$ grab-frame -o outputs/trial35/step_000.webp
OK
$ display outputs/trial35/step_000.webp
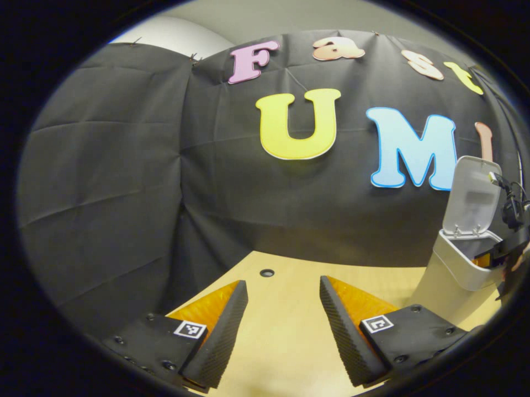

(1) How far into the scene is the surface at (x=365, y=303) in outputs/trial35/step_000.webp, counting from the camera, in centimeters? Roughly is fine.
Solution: 8 centimetres
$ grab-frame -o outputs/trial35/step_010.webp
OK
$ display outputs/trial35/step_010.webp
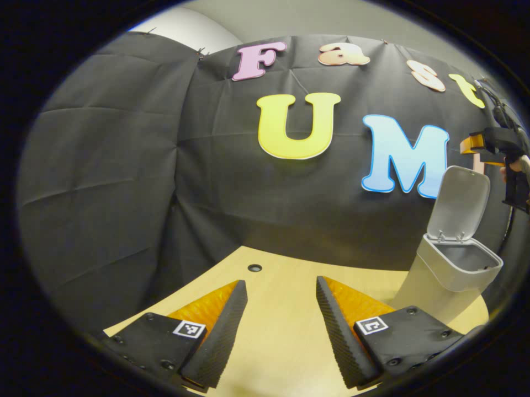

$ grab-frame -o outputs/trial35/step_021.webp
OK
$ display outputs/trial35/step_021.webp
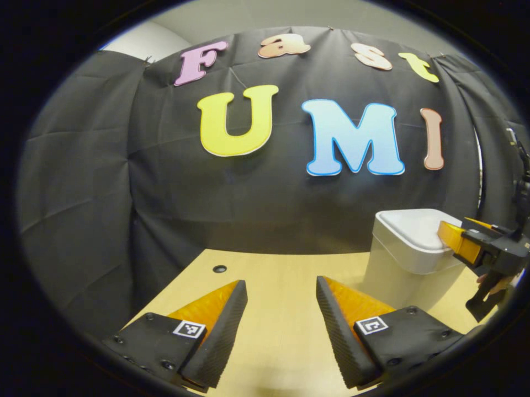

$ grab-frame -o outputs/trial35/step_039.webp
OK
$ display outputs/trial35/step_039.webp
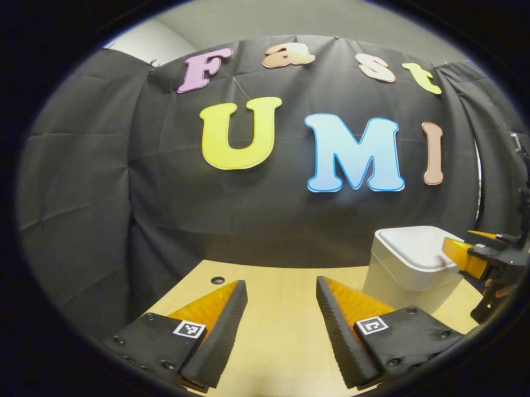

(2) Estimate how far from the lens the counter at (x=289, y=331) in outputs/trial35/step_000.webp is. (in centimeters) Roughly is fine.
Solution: 34 centimetres
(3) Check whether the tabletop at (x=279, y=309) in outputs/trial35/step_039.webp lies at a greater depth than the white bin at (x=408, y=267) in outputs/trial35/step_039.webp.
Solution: yes
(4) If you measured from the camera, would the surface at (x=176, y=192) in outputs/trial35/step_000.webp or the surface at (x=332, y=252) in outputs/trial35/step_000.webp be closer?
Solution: the surface at (x=332, y=252) in outputs/trial35/step_000.webp
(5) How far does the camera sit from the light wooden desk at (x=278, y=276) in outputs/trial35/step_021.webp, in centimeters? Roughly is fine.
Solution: 58 centimetres
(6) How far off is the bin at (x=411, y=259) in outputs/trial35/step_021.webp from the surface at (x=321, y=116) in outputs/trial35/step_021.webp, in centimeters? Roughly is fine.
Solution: 57 centimetres
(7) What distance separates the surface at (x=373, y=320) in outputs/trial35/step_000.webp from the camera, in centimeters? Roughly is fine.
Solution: 6 centimetres
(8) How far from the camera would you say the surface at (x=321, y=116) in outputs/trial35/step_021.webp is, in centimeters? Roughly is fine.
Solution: 54 centimetres
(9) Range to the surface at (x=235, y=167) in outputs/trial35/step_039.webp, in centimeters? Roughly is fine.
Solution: 65 centimetres
